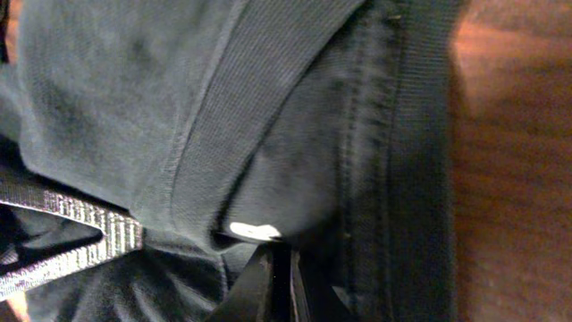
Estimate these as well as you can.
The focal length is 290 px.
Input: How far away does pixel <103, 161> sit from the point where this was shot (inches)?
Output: 5.0
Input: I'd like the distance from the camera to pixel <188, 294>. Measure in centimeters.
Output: 12.1
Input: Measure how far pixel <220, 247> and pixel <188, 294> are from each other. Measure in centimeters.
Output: 3.3
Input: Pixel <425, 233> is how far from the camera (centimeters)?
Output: 7.7
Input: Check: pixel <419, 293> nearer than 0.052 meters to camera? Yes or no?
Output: no
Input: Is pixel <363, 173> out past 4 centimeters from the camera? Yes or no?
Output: yes
